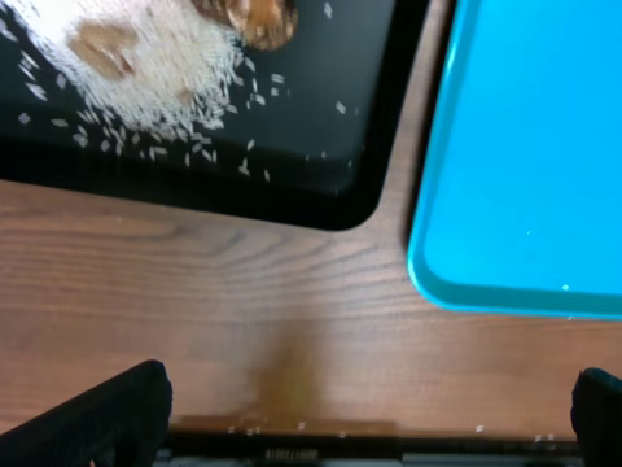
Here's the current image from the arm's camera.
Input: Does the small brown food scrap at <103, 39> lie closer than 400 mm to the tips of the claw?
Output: Yep
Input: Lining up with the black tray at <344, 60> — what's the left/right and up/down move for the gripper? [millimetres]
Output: Left by 16 mm and up by 56 mm
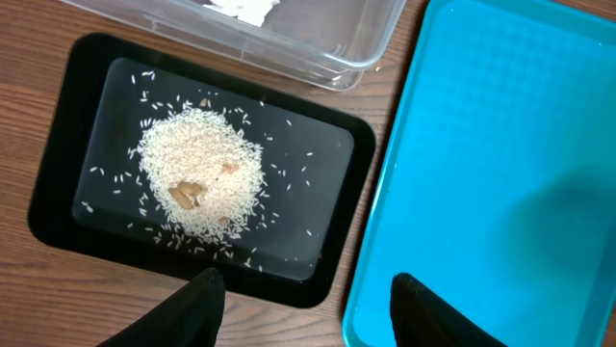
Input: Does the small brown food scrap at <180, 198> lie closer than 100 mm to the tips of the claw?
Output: Nope
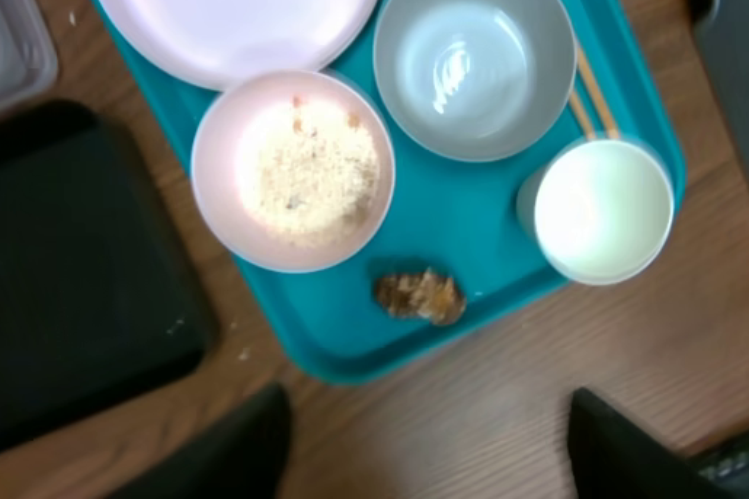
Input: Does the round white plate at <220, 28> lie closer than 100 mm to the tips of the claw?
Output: Nope
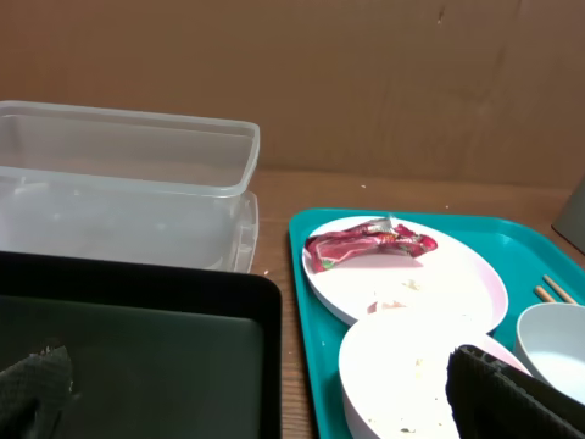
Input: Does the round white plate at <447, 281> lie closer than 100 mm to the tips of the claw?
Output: Nope
